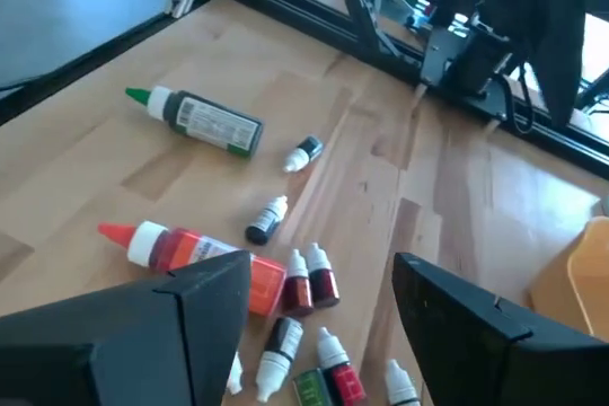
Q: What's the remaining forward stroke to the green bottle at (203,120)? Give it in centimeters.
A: 20.8 cm
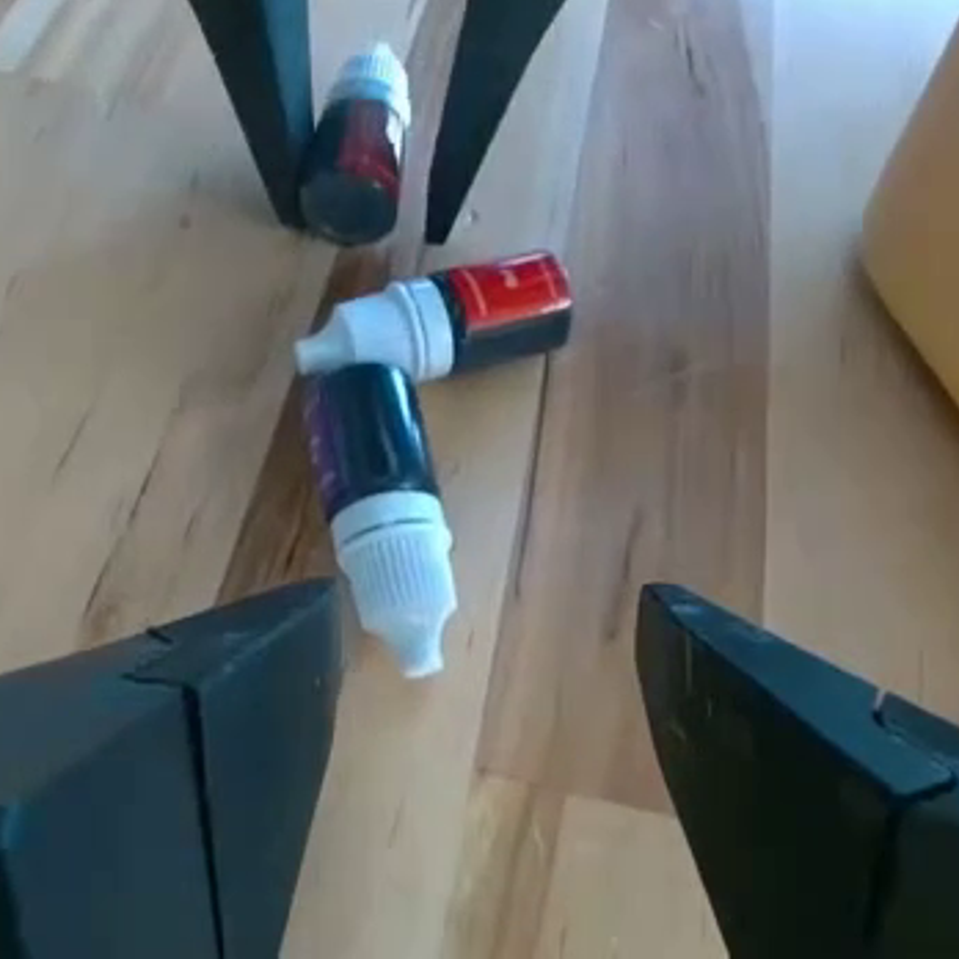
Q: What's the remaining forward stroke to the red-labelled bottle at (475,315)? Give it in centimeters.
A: 5.7 cm
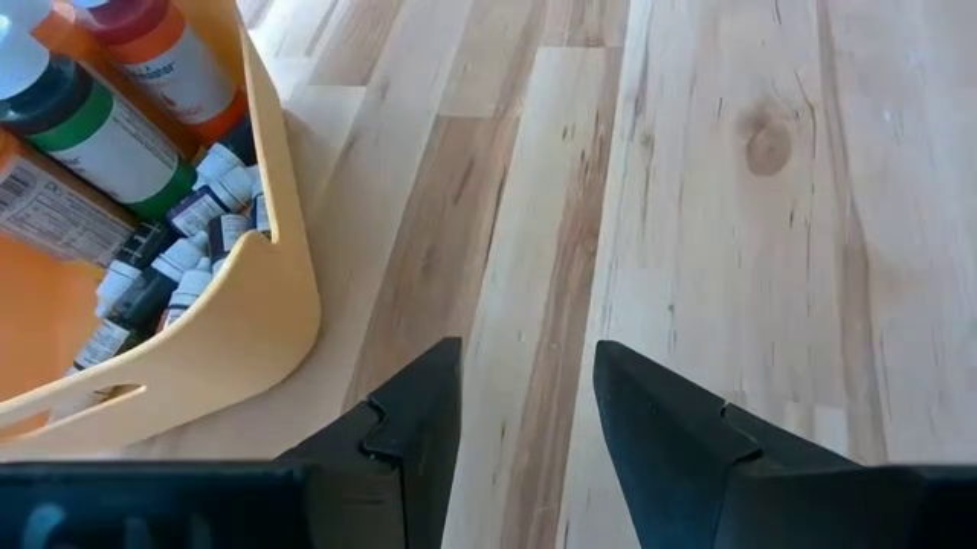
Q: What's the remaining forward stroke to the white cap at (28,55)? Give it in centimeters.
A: 9.3 cm
